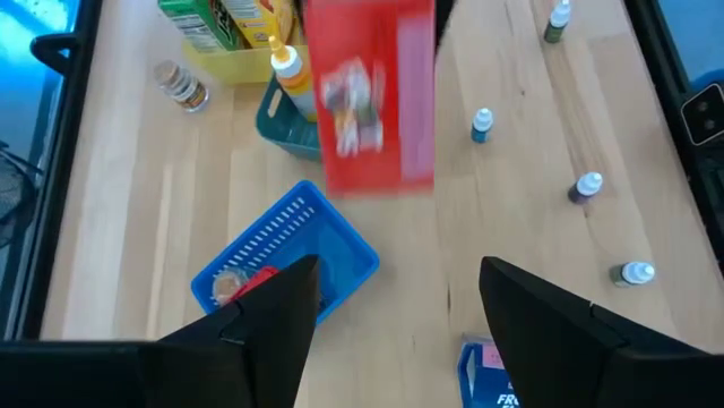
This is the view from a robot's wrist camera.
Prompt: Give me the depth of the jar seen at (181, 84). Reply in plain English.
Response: 17.4 in, roughly.

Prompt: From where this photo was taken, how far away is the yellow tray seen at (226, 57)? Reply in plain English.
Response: 16.6 in or so.

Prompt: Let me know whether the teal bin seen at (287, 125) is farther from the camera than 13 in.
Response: Yep.

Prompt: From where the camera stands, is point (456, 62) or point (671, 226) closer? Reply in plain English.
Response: Point (671, 226) is nearer.

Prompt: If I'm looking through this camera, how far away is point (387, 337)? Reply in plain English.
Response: Roughly 13.9 in.

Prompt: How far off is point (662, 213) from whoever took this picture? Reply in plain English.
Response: 13.2 in from the camera.

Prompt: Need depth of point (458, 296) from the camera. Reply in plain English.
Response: Close to 13.8 in.

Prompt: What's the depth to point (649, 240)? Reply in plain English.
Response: The depth is 13.0 in.

